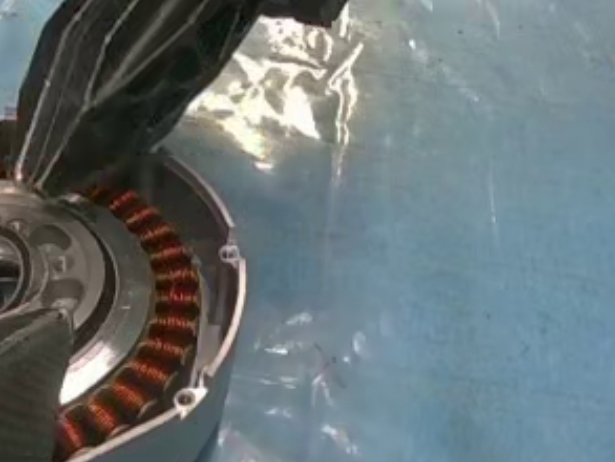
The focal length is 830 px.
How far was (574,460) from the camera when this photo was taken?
17.8 centimetres

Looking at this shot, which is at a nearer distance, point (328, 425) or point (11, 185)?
point (11, 185)

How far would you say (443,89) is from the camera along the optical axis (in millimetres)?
271

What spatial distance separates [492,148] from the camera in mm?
253

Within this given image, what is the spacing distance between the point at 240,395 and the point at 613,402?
8.6 cm

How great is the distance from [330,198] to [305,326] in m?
0.046

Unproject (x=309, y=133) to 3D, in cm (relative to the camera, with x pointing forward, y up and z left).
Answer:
(24.3, 2.8, -0.1)

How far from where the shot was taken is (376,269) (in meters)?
0.209

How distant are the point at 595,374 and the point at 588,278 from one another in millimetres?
32

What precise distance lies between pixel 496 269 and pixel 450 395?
1.75 inches

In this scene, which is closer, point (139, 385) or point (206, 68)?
point (139, 385)

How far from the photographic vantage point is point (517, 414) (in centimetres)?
18.5

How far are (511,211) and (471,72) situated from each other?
0.066 metres

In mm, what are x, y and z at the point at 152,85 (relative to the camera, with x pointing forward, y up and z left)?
(146, 26, 27)

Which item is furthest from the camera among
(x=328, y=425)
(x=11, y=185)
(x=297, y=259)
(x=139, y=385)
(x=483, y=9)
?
(x=483, y=9)

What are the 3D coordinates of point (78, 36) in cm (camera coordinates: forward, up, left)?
(14.5, 3.4, 4.0)

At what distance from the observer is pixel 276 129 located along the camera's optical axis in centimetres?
24.2

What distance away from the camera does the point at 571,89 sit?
11.15 inches

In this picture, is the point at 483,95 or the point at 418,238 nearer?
the point at 418,238

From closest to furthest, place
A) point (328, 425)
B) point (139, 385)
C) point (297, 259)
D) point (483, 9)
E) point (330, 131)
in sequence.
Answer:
point (139, 385) → point (328, 425) → point (297, 259) → point (330, 131) → point (483, 9)

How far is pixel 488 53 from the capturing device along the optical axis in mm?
291

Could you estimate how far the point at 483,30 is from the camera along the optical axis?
302 mm

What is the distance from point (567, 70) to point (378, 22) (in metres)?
0.067
